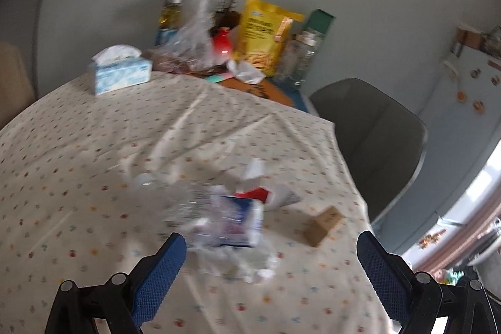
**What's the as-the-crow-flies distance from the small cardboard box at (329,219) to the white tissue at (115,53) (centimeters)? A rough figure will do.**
52

